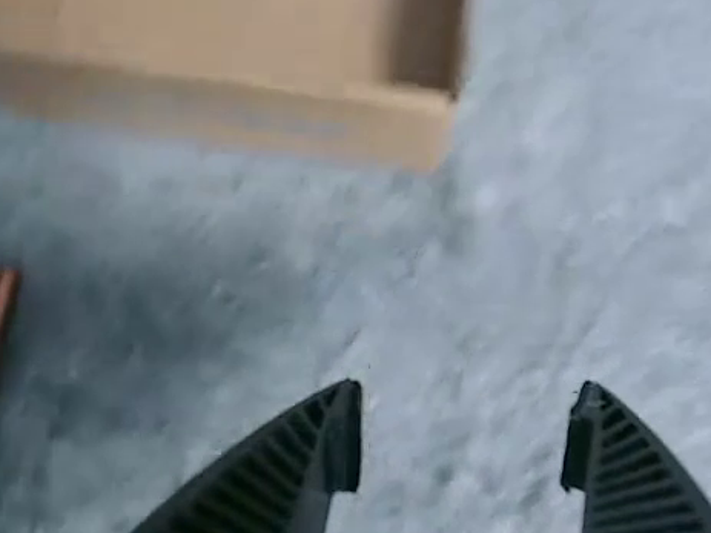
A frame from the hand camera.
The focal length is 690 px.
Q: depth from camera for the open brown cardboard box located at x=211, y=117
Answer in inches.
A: It's roughly 9 inches from the lens.
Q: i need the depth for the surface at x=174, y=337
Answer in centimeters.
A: Close to 23 centimeters.
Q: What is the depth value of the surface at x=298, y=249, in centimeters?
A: 24 centimeters.
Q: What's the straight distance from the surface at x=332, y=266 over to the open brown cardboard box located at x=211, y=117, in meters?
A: That's roughly 0.06 meters.
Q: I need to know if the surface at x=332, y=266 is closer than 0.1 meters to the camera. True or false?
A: False
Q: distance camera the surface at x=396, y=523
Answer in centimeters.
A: Around 22 centimeters.
